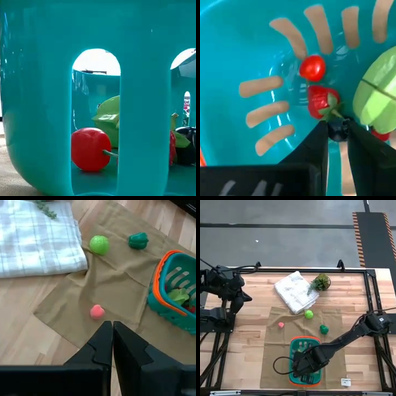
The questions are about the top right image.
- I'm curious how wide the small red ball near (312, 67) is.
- about 1 in
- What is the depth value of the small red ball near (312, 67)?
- about 6 in
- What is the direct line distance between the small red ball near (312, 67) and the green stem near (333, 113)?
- about 2 in
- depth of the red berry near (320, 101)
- about 6 in
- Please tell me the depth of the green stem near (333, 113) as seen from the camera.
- about 6 in
